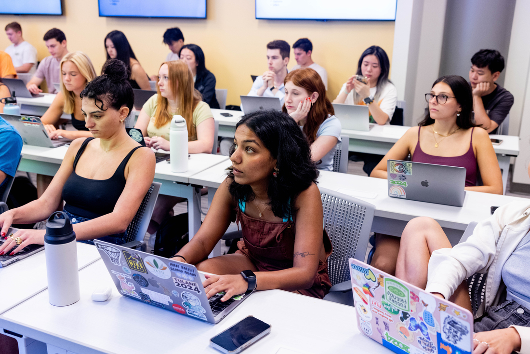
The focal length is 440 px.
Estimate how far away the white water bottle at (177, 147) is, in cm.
220.5
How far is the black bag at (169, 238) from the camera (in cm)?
214.0
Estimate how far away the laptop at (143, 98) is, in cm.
365.4
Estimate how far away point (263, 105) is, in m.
3.299
